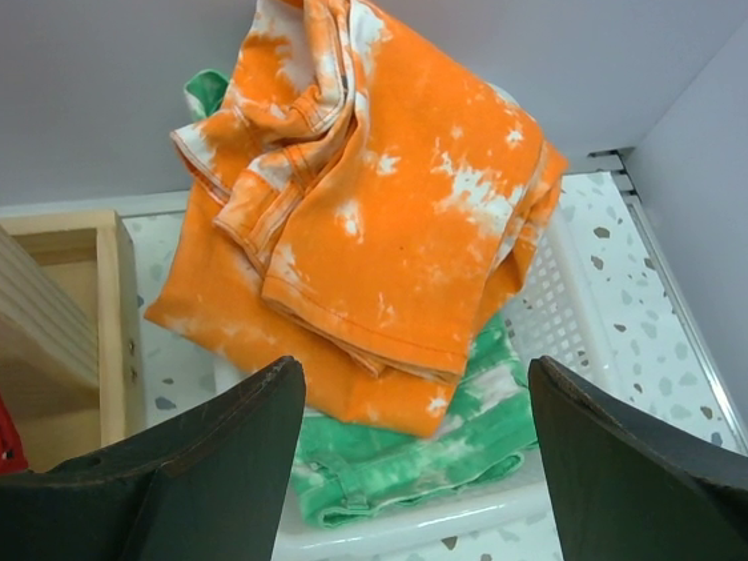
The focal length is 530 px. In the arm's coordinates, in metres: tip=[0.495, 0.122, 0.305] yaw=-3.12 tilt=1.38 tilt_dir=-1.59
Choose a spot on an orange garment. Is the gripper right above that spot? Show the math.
Orange garment: at (386, 191)
Going straight down, the gripper lands at: (360, 486)
Offset right in the picture ≈ 0.004 m
Offset up in the picture ≈ 0.186 m
Picture right, in the arm's axes = (cos(yaw), sin(yaw)) = (cos(-3.12), sin(-3.12)) = (-1.000, -0.022)
Picture up, in the arm's axes = (-sin(yaw), cos(yaw)) = (0.022, -1.000)
Move = offset right · picture right + offset up · picture up = 0.004 · (-1.000, -0.022) + 0.186 · (0.022, -1.000) = (0.000, -0.186) m
Target = tip + move = (0.495, 0.122) + (0.000, -0.186) = (0.495, -0.064) m
Length of the move = √(0.000² + (-0.186)²) = 0.186 m
Lined up (within 0.02 m)? 0.186 ≥ 0.02, so no
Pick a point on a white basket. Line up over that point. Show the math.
White basket: at (551, 320)
Going straight down, the gripper lands at: (360, 486)
Offset right in the picture ≈ 0.147 m
Offset up in the picture ≈ 0.134 m
Picture right, in the arm's axes = (cos(yaw), sin(yaw)) = (cos(-3.12), sin(-3.12)) = (-1.000, -0.022)
Picture up, in the arm's axes = (-sin(yaw), cos(yaw)) = (0.022, -1.000)
Move = offset right · picture right + offset up · picture up = 0.147 · (-1.000, -0.022) + 0.134 · (0.022, -1.000) = (-0.144, -0.137) m
Target = tip + move = (0.495, 0.122) + (-0.144, -0.137) = (0.351, -0.015) m
Length of the move = √((-0.144)² + (-0.137)²) = 0.199 m
Lined up already (within 0.02 m)? 0.199 ≥ 0.02, so no
